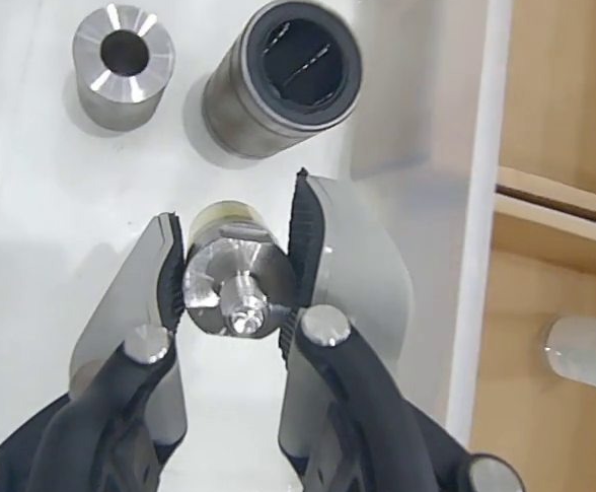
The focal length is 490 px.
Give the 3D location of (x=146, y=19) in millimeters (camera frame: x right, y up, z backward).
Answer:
(-59, 87, -177)

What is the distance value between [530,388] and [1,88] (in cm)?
33.4

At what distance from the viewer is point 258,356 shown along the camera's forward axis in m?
0.25

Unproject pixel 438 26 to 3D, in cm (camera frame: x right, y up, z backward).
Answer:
(6.0, 9.5, -20.8)

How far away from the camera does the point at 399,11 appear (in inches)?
9.34

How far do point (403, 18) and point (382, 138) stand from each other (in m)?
0.06

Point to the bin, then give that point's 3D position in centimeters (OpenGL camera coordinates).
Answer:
(495, 4), at (7.4, 9.1, -18.1)

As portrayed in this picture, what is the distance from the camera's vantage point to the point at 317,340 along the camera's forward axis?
8.9 centimetres

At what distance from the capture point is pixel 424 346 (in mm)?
190

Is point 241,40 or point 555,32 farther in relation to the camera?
point 555,32

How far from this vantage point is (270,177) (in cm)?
25.0

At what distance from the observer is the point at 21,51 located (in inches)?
8.04

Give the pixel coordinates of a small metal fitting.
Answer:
(237,295)

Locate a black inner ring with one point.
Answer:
(287, 74)

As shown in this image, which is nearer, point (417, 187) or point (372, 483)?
point (372, 483)

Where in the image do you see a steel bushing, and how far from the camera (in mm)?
(125,66), 183 mm

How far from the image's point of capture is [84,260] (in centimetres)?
21.7

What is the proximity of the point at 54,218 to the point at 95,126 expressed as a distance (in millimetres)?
47

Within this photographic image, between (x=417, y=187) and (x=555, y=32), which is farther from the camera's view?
(x=555, y=32)

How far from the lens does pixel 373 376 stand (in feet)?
0.27

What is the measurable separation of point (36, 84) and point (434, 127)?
17.7 cm
